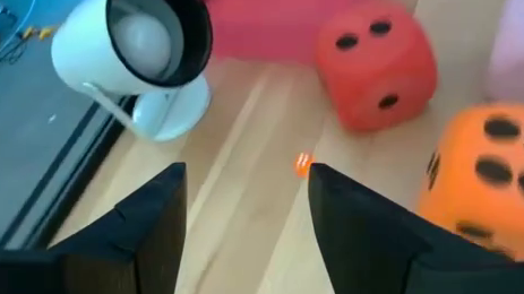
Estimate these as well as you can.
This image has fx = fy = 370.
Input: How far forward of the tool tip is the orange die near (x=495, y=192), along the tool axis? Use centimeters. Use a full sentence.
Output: The axial distance from the jaws to the orange die near (x=495, y=192) is 7.4 cm.
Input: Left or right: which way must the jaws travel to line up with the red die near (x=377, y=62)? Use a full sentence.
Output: To line up with the red die near (x=377, y=62), the gripper must shift right.
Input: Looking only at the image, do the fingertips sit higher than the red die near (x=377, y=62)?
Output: No.
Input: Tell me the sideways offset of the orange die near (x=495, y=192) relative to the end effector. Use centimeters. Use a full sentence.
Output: The arm's lateral step to align the jaws with the orange die near (x=495, y=192) is 14.3 cm right.
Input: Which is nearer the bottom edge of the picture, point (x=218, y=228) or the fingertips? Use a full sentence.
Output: Point (x=218, y=228) is nearer the bottom of the picture than the fingertips.
